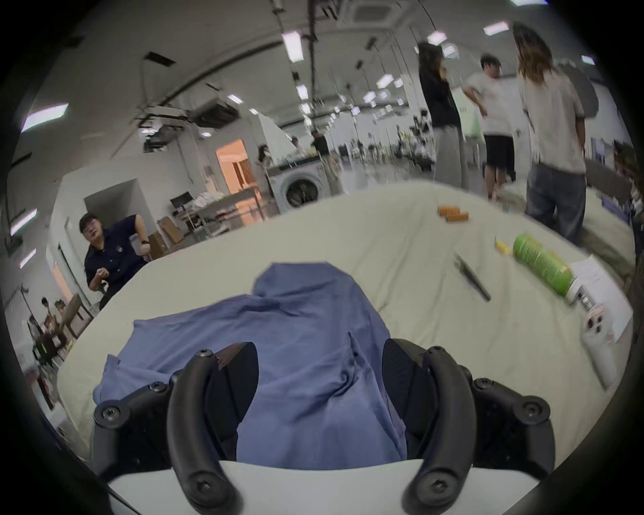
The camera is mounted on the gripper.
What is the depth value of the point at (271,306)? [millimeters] 325 mm
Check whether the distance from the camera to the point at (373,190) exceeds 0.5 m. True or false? True
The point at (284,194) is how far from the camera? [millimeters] 1958 mm
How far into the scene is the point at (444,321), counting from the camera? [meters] 0.223 m
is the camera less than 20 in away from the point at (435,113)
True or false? False
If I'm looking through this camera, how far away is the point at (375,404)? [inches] 5.9 in
